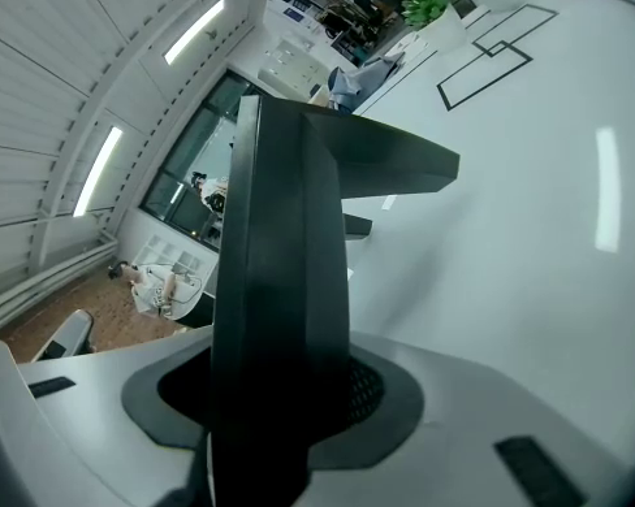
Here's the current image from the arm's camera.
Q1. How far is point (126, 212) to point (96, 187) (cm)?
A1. 89.6

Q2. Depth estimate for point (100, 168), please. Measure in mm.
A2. 1037

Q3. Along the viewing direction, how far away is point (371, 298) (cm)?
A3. 16.0

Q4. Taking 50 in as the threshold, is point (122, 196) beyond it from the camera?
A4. yep

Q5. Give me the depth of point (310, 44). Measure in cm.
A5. 212.0

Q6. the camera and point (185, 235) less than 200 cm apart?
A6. nope

